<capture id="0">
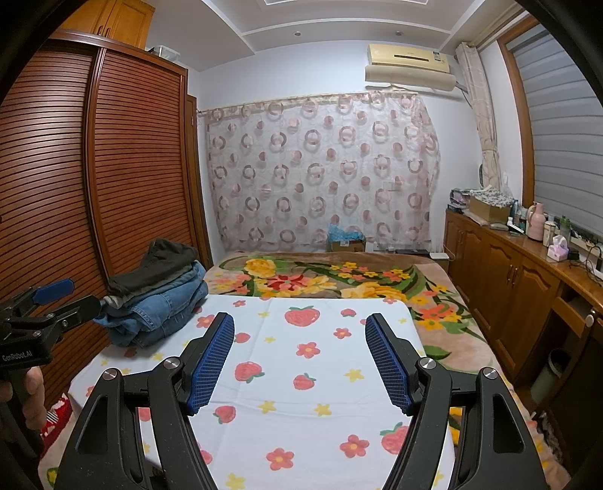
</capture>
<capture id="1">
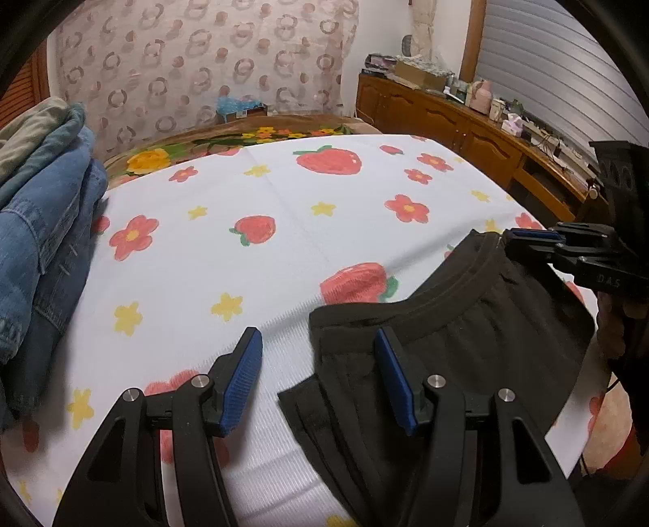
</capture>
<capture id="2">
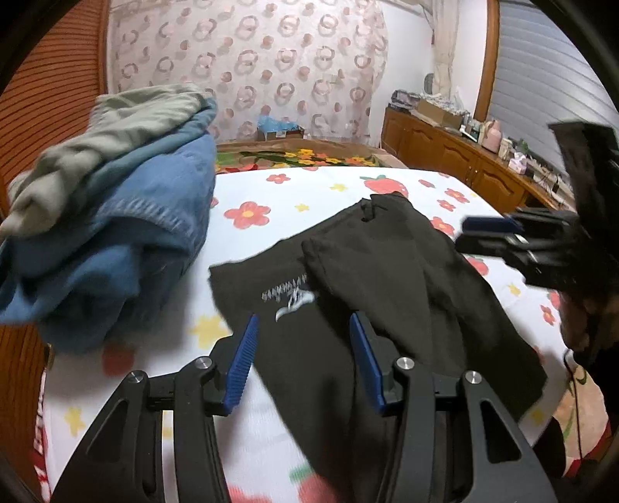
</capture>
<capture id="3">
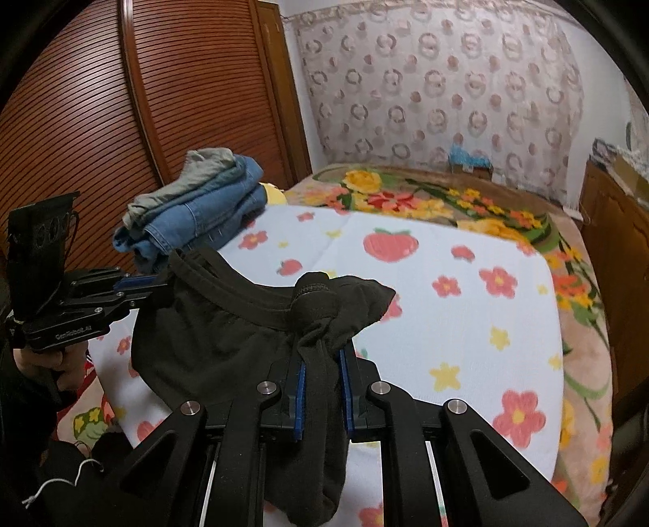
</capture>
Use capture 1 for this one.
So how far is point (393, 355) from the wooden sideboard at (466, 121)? 4.8 ft
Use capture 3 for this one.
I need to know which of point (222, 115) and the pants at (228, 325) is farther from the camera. Point (222, 115) lies farther out.
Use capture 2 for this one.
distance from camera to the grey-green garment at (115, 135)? About 0.3 ft.
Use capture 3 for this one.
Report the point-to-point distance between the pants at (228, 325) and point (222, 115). Looks like 3.8 ft.
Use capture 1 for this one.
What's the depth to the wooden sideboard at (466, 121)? Estimated at 3.3 ft.
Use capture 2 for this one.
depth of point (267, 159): I'd say 3.5 ft.
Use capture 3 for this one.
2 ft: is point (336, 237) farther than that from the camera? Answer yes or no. no
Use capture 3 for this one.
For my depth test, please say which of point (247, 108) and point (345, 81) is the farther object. Looks like point (345, 81).
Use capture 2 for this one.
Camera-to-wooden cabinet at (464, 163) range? About 3.9 ft from the camera.
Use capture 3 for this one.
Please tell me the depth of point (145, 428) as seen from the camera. That's 0.6 ft.
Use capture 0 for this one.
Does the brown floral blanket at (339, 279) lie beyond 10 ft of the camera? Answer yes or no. no
